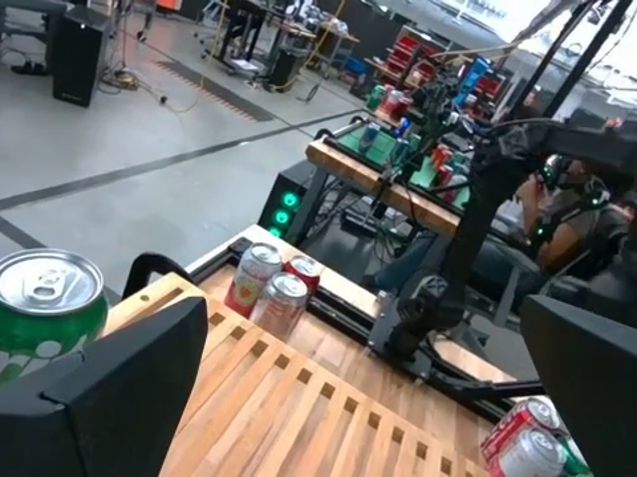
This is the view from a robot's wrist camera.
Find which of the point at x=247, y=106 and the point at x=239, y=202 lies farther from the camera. point at x=247, y=106
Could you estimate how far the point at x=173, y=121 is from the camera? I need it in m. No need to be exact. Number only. 3.7
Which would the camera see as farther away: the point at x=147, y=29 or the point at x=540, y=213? point at x=147, y=29
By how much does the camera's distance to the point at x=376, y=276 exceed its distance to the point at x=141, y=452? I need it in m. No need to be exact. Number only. 2.5
